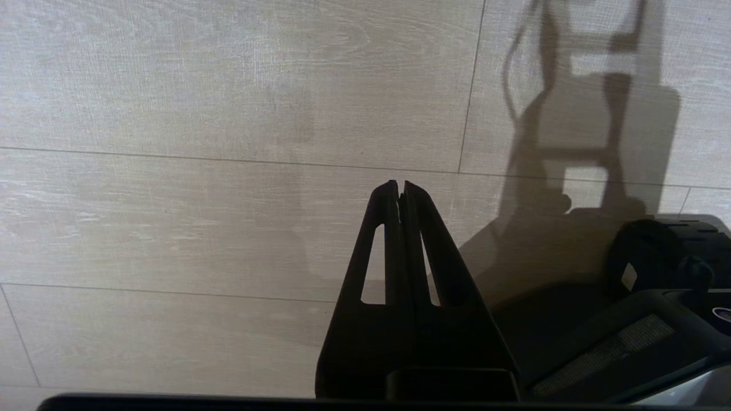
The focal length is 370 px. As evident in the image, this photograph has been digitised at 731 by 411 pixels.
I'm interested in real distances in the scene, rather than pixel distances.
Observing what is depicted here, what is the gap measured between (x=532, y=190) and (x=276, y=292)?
362mm

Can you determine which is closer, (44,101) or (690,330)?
(690,330)

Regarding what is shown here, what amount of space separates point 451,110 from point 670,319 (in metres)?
0.275

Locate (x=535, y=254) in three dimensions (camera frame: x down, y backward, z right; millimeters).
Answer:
(58, -485, 222)

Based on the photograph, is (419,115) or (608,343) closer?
(608,343)

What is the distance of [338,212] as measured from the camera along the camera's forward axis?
1.535 ft

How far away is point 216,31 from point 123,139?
174mm

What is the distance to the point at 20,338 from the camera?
22.10 inches

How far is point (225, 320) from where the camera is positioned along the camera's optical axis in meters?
0.538

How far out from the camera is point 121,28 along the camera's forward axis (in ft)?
1.282

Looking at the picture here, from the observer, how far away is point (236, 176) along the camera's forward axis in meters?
0.453

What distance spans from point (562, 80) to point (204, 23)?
0.388 m

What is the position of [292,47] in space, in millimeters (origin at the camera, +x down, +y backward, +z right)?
(-174, -395, -79)

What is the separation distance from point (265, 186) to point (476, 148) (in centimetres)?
25.8

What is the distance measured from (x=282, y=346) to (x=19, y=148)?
1.383ft

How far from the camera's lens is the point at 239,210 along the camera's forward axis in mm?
470

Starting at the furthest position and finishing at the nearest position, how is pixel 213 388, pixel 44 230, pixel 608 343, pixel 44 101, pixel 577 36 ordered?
pixel 213 388
pixel 44 230
pixel 44 101
pixel 577 36
pixel 608 343

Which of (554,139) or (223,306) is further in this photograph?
(223,306)

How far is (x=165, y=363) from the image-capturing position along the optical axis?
57.2 cm

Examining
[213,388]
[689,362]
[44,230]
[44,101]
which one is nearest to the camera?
[689,362]

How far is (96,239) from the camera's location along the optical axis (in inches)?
19.37

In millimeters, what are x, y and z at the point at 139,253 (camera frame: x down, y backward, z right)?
(59, -498, -308)

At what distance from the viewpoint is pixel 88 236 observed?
490 mm
